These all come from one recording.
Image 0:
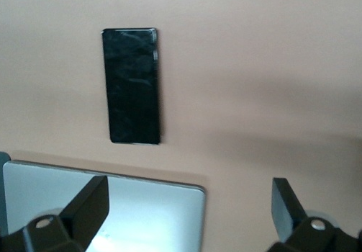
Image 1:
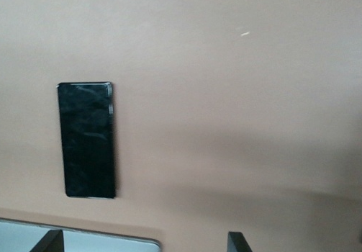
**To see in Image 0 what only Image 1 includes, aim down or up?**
Up.

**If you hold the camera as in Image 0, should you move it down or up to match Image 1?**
Up.

